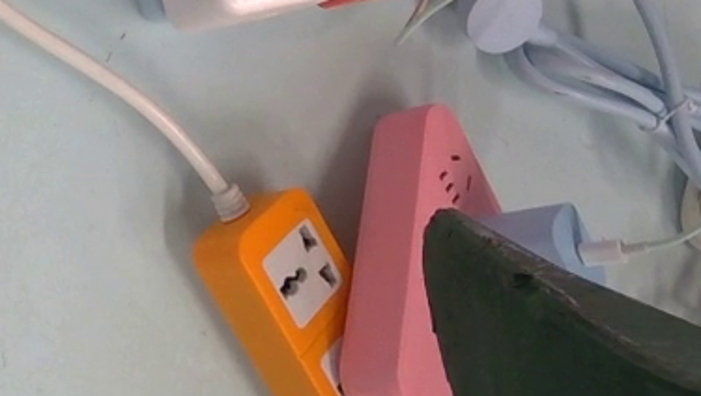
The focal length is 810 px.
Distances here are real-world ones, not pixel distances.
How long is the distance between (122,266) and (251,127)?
0.084 metres

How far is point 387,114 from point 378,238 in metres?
0.063

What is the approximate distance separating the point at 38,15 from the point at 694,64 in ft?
1.215

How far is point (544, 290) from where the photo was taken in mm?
109

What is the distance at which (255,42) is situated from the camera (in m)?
0.359

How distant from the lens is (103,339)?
0.334 m

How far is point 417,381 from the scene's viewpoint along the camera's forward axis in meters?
0.333

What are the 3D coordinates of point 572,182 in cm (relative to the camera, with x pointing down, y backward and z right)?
(-1.0, -45.7, 11.5)

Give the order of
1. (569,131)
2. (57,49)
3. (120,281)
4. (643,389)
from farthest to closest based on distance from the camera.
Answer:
(569,131) > (120,281) > (57,49) > (643,389)

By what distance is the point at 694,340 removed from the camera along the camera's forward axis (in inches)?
3.77

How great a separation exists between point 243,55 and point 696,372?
0.297 metres

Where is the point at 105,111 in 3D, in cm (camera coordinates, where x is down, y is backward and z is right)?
(-3.6, -32.8, -10.3)

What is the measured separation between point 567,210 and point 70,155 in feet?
0.679

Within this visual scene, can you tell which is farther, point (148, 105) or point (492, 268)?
point (148, 105)

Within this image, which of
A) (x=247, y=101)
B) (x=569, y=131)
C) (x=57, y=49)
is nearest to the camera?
(x=57, y=49)

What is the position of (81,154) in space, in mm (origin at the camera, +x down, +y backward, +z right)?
(-18, -323, -112)

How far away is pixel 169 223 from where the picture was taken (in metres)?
0.345

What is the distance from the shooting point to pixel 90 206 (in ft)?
1.073

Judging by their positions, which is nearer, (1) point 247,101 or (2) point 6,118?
(2) point 6,118

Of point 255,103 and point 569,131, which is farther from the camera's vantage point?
point 569,131

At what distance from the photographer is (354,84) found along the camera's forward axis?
1.269 ft

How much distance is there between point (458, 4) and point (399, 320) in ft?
0.502

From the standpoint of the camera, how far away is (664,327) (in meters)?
0.100
